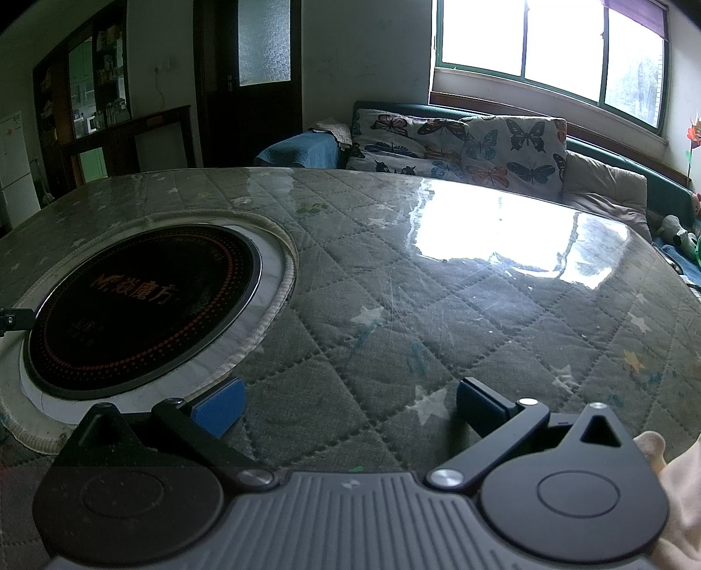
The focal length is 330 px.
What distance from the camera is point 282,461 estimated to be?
12.9cm

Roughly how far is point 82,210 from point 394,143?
143.4cm

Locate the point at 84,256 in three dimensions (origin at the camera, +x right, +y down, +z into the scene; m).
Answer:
(-0.308, -0.059, 0.285)

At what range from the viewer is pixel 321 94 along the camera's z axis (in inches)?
65.60

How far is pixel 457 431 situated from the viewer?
14.1 centimetres

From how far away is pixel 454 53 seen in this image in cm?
178.9

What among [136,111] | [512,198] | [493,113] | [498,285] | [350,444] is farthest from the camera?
[136,111]

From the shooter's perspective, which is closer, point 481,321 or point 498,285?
point 481,321

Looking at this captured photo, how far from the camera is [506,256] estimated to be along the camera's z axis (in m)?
0.275

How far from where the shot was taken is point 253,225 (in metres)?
0.323

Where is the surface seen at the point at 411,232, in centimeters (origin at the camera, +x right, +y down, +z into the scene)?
(5.9, -7.2, 30.6)

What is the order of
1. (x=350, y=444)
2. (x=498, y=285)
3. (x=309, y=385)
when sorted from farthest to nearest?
(x=498, y=285)
(x=309, y=385)
(x=350, y=444)

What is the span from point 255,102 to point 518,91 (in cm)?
189.1

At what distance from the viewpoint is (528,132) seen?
4.249ft

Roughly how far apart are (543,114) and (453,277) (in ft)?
7.956

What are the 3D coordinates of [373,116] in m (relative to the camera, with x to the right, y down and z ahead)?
(0.123, -1.002, 1.512)

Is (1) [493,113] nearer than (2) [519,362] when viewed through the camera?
No

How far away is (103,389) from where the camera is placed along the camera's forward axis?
157mm

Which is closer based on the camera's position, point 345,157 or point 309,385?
point 309,385

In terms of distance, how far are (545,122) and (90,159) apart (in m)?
4.323

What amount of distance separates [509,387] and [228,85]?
2.671 meters

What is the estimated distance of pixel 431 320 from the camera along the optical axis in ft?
0.673

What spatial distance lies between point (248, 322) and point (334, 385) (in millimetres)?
79
